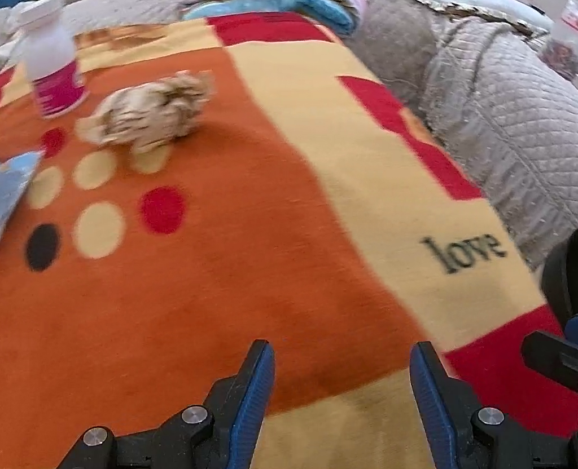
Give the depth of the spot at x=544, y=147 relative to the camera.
Approx. 0.629 m

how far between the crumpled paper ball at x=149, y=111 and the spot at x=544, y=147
Approx. 0.809 m

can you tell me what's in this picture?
a gripper reaches over a patterned cloth with dots and the word love on it, with a crumpled ball and a small bottle towards the back and grey quilted fabric behind.

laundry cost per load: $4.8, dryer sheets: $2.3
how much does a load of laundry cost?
a load of laundry costs $4.8.

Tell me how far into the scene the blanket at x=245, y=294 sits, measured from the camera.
Approx. 0.154 m

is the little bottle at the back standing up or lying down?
it's standing upright.

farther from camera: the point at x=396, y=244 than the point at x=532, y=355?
Yes

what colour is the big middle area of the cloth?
rusty orange

